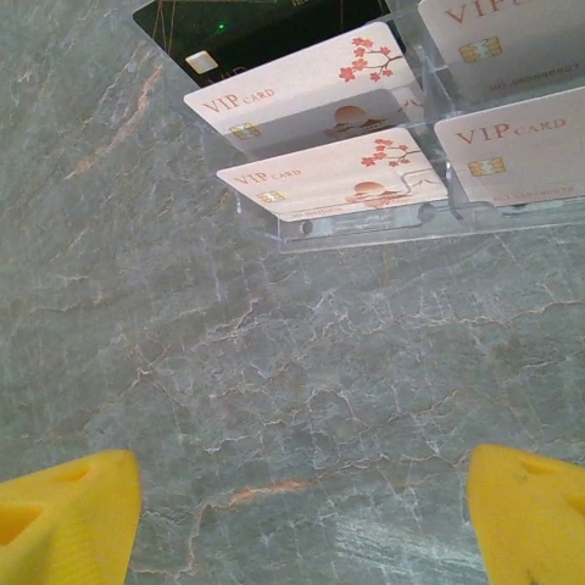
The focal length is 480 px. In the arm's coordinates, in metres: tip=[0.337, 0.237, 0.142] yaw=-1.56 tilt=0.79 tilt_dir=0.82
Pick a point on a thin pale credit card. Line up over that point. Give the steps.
Thin pale credit card: pixel (349, 85)
Spot straight below the gripper: (478, 388)
Offset right in the image ≈ -0.024 m
Offset up in the image ≈ 0.108 m
Image right, in the arm's axes = (cos(yaw), sin(yaw)) = (cos(-1.56), sin(-1.56)) = (0.011, -1.000)
Image up, in the arm's axes = (-sin(yaw), cos(yaw)) = (1.000, 0.011)
Move = offset right · image right + offset up · image up = -0.024 · (0.011, -1.000) + 0.108 · (1.000, 0.011) = (0.108, 0.025) m
Target = tip + move = (0.337, 0.237) + (0.108, 0.025) = (0.445, 0.262) m
Distance to move = √(0.108² + 0.025²) = 0.111 m
Lined up before the move (within 0.02 m)? 0.111 ≥ 0.02, so no
